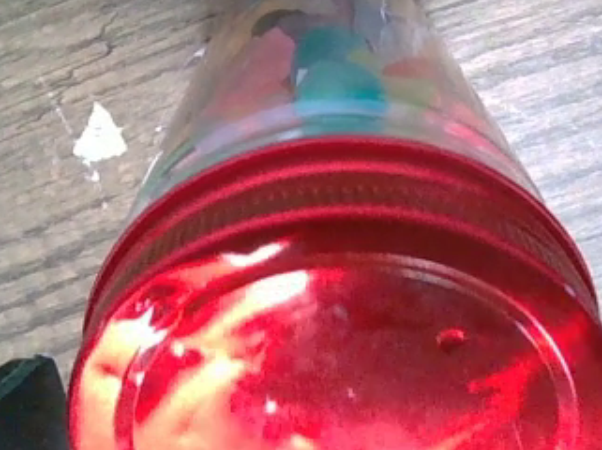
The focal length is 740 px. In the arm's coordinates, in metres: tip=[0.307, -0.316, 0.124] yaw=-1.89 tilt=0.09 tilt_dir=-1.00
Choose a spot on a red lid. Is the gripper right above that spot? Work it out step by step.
Red lid: at (347, 396)
Going straight down, the gripper lands at: (362, 398)
Gap right in the image ≈ -0.003 m
Gap up in the image ≈ 0.011 m
Image right, in the arm's axes = (cos(yaw), sin(yaw)) = (cos(-1.89), sin(-1.89)) = (-0.314, -0.949)
Image up, in the arm's axes = (-sin(yaw), cos(yaw)) = (0.949, -0.314)
Move = gap right × image right + gap up × image up = -0.003 × (-0.314, -0.949) + 0.011 × (0.949, -0.314) = (0.011, -0.001) m
Target = tip + move = (0.307, -0.316) + (0.011, -0.001) = (0.318, -0.317) m
Distance to move = √(0.011² + (-0.001)²) = 0.011 m
Lined up (within 0.02 m)? 0.011 < 0.02, so yes
